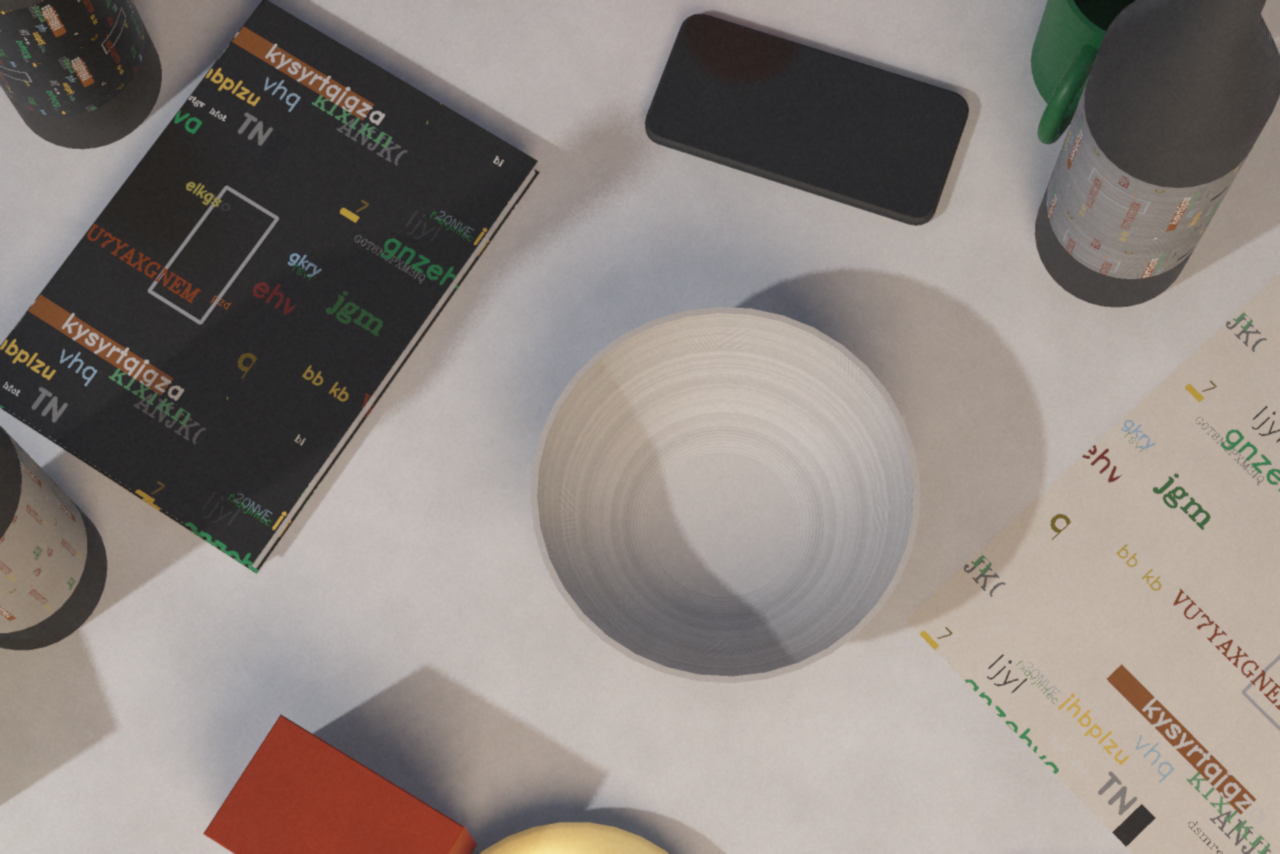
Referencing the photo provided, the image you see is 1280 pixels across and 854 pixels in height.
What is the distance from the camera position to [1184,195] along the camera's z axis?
100.7 cm

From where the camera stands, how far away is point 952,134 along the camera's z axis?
1.161 meters

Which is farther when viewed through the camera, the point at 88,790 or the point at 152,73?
the point at 152,73

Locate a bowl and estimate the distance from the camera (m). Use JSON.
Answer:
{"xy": [725, 495], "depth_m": 1.114}

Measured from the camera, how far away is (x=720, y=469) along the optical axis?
1.118m

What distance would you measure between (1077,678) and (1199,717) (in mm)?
58

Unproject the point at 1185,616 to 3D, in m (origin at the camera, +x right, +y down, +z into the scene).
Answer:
(0.255, 0.088, 1.097)

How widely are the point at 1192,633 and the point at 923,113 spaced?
0.939ft

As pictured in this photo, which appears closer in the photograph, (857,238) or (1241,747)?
(1241,747)

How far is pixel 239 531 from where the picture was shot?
1102 mm

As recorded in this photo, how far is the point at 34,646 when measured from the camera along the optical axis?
3.601ft

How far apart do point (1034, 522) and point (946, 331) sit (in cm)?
10.3

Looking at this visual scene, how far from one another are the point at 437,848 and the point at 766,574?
8.15 inches

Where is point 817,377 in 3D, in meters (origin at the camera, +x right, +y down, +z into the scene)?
(0.083, -0.023, 1.096)

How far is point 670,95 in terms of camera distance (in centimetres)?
117.0

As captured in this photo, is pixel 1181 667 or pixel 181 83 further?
pixel 181 83

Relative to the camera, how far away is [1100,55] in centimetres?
97.6

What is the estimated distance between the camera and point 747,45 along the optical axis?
117.7 cm
